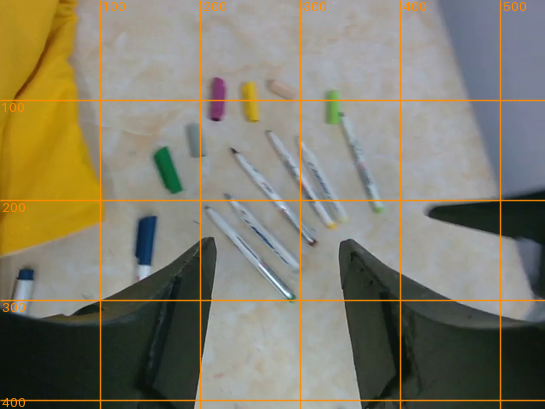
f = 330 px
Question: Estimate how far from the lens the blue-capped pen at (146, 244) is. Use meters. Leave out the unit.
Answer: 0.276

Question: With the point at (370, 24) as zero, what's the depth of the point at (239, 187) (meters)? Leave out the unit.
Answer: -0.131

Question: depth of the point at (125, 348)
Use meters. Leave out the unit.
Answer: 0.064

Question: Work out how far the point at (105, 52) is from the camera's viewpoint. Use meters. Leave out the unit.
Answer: 0.287

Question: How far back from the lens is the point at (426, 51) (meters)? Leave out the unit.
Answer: 0.525

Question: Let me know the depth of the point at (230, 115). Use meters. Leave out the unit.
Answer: 0.339

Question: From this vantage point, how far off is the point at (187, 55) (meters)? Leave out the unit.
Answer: 0.324

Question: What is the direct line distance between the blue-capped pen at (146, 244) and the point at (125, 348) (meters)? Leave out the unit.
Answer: 0.226

